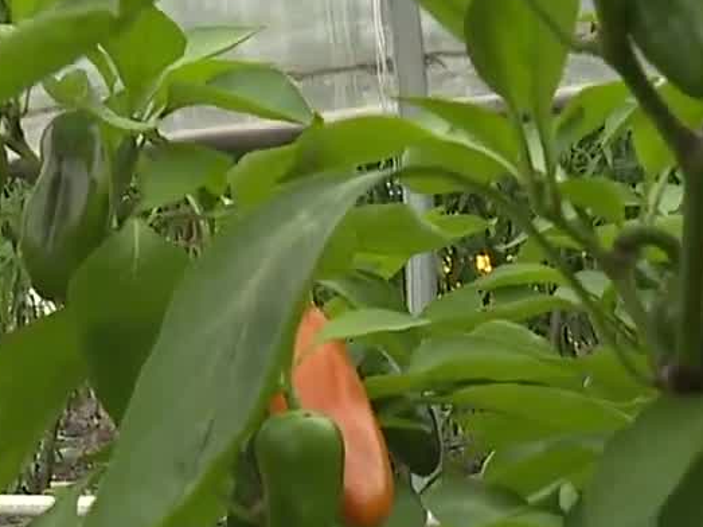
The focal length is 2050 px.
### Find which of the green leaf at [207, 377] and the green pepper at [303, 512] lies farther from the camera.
The green pepper.

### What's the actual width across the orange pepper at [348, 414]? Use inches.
Approx. 1.5 inches.

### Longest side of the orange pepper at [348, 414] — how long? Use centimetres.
Approx. 8.7 centimetres.

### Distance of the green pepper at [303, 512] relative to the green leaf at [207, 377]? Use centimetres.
Approx. 17.9 centimetres.

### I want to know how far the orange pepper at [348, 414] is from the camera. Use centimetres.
Approx. 79.5 centimetres.

